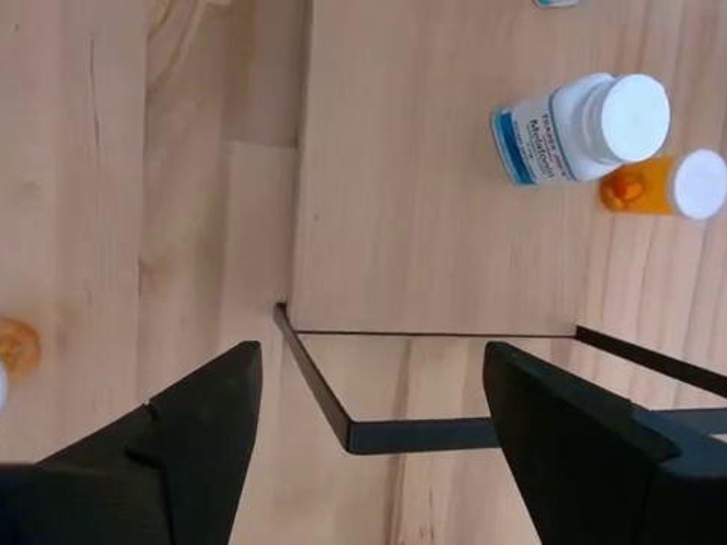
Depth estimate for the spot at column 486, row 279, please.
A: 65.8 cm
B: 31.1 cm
B
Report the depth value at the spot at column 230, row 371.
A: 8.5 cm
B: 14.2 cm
A
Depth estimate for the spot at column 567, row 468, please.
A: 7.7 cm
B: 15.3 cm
A
